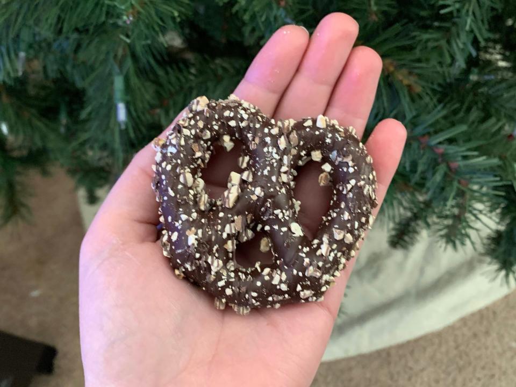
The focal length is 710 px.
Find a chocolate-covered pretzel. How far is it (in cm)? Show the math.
Location: (259, 203)
Edge pixels: (156, 174), (364, 231)
Span in the image = √((364 − 156)² + (231 − 174)²) = 216 px
Real span ≈ 7.3 cm
Distance = focal length × real span / span in the image = 710 × 7.3 / 216 = 24.0 cm
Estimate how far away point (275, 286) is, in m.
0.24
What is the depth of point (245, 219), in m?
0.24
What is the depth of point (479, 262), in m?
0.36
